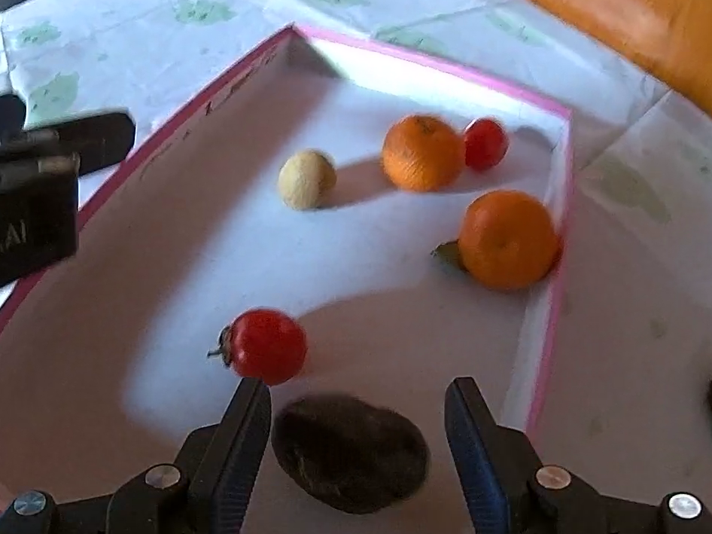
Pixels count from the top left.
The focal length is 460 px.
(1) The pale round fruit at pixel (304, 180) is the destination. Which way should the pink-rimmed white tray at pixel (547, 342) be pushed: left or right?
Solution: left
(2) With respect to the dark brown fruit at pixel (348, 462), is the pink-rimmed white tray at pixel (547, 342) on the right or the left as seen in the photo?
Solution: right
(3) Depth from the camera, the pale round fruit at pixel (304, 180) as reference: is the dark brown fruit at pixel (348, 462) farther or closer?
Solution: closer
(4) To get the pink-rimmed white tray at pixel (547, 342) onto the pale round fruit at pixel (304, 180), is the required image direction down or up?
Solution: up
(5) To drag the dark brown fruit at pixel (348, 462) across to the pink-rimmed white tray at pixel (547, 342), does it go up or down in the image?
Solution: up
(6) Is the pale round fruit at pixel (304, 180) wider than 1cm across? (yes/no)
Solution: yes
